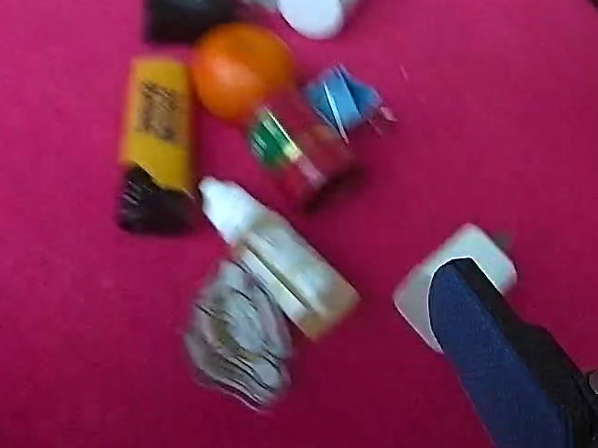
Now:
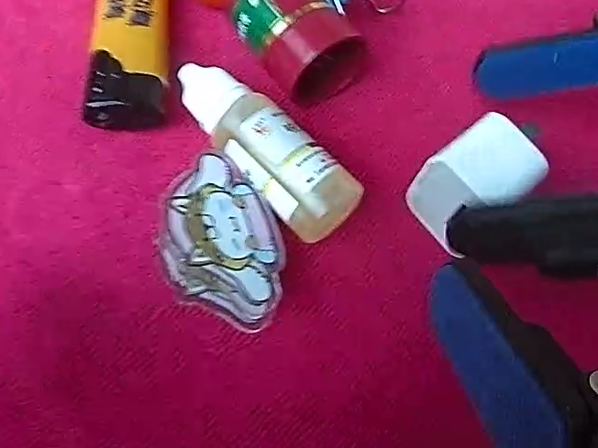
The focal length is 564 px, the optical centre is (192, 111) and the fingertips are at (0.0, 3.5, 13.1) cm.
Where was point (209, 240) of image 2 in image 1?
[228, 335]
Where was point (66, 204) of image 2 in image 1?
[102, 300]
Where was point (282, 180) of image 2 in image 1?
[290, 286]
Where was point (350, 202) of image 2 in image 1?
[348, 305]
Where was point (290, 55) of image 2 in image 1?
[299, 176]
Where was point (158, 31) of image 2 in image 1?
[183, 147]
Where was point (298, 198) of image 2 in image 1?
[304, 302]
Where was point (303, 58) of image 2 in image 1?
[310, 179]
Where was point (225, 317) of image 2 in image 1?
[241, 399]
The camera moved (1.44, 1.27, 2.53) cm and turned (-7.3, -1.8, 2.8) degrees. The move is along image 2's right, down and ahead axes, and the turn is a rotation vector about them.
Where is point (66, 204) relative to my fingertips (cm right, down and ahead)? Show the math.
Match in image 1: (102, 300)
Lens distortion: small
Corrected for the turn = (102, 300) rotated by (7.3, 1.8, -2.8) degrees = (130, 226)
Shift in x = 130 − 66 = 64 px
Pixels from centre = 130 − 192 = -62 px
Depth = (focal length × move right − pixels from centre × move ahead) ÷ shift = (564 × 1.44 − (-62) × 2.53) ÷ 64 = (812.16 − (-156.86)) ÷ 64 = 969.02 ÷ 64 = 15.1 cm
Right of the camera ≈ -3.5 cm
Down from the camera ≈ 2.6 cm
From the fingertips = (right, down, depth) − fingertips = (-3.5, 2.6, 15.1) − (0.0, 3.5, 13.1) = (-3.5, -0.9, 2.0) cm
If I closed now, would that point be between the fingertips? no
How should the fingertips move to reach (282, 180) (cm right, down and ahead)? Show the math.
Match in image 1: (290, 286)
Lens distortion: too large to triangulate
Depth by eye ≈ 13.3 cm
Right of the camera = (x − centre x) × depth ÷ focal length = (282 − 192) × 13.3 ÷ 564 = 2.1 cm
Down from the camera = (y − centre y) × depth ÷ focal length = (180 − 111) × 13.3 ÷ 564 = 1.6 cm
From the fingertips = (right, down, depth) − fingertips = (2.1, 1.6, 13.3) − (0.0, 3.5, 13.1) = (2.1, -1.9, 0.2) cm
If I closed now, would that point be between the fingertips? maybe
